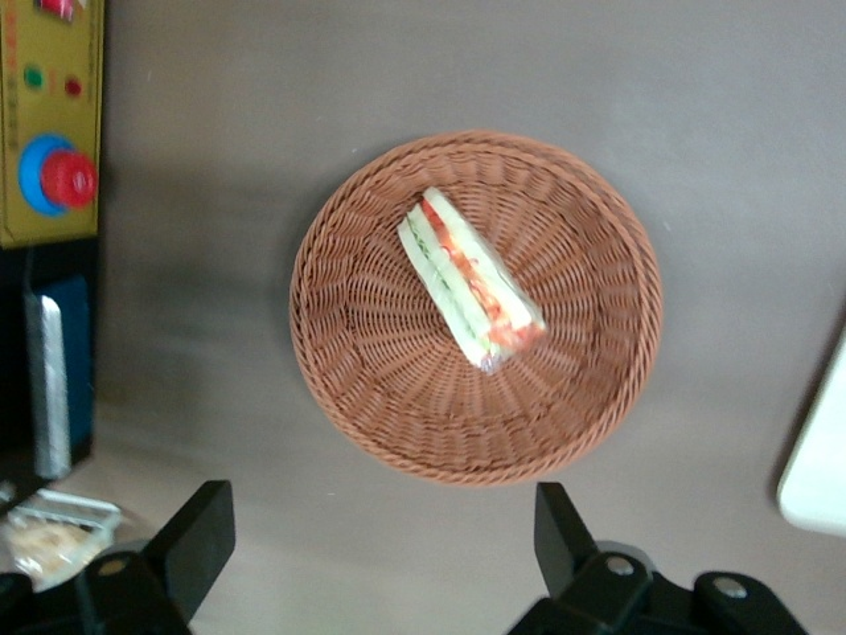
> If the photo were rotated 180 degrees, which side would the tray seen at (820, 463) end up on, left or right?
left
> Taking x to grow rightward, would the offset dx = x_object - x_centre for the tray seen at (820, 463) be negative or positive?
positive
